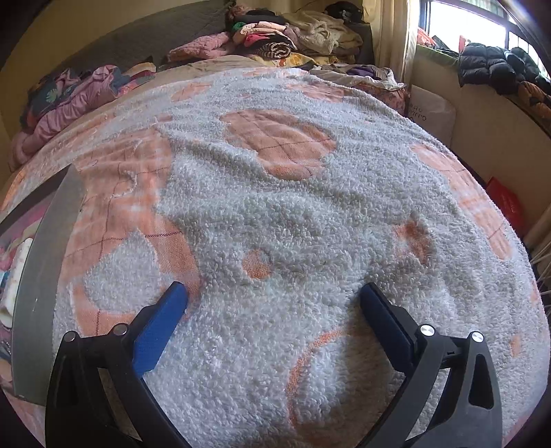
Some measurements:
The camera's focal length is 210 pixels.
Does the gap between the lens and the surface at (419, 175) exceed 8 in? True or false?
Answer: False.
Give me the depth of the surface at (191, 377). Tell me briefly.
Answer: The surface at (191, 377) sits 2.6 in from the camera.
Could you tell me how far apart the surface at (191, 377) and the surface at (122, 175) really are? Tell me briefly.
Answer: From the surface at (191, 377) to the surface at (122, 175) it is 7.4 in.
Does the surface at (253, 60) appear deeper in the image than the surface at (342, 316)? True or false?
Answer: True.
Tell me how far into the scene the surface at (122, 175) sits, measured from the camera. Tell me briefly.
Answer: From where the picture was taken, the surface at (122, 175) is about 6.5 in away.
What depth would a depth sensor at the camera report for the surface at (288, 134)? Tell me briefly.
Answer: The camera is separated from the surface at (288, 134) by 7.2 in.
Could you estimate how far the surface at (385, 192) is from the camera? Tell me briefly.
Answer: The camera sees the surface at (385, 192) at a depth of 5.1 in.
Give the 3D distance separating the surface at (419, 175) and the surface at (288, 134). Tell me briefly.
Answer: As the crow flies, the surface at (419, 175) to the surface at (288, 134) is 4.8 in.
